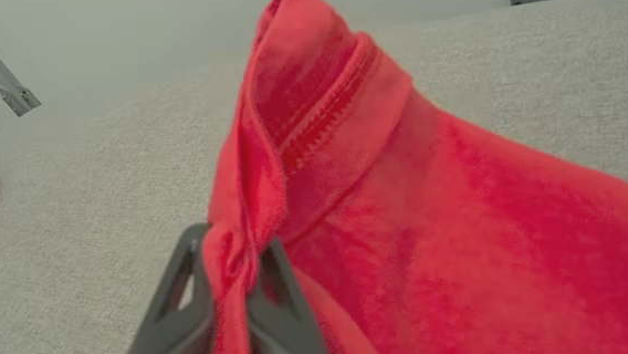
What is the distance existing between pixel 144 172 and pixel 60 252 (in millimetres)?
81

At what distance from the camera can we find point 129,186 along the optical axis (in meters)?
0.373

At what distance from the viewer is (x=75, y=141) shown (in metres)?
0.472

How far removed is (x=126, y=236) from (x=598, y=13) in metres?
0.302

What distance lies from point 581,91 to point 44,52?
3.297 ft

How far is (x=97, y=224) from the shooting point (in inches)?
13.97

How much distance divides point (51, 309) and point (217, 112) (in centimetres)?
18.2

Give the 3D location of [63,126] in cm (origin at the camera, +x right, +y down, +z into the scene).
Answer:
(-25.0, -5.1, 51.6)

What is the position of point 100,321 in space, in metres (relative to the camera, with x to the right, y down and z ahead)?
(-0.118, 0.081, 0.287)

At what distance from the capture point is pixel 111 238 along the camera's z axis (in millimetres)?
335

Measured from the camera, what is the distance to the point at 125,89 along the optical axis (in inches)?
21.17

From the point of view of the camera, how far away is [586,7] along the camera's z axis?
0.352 metres

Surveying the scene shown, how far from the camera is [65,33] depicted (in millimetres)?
957

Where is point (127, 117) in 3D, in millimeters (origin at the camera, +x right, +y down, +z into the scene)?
(-164, -52, 465)

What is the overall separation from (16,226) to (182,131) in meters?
0.157

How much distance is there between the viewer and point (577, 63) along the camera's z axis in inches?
11.97

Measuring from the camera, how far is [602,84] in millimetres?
283

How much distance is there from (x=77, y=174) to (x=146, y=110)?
8.3cm
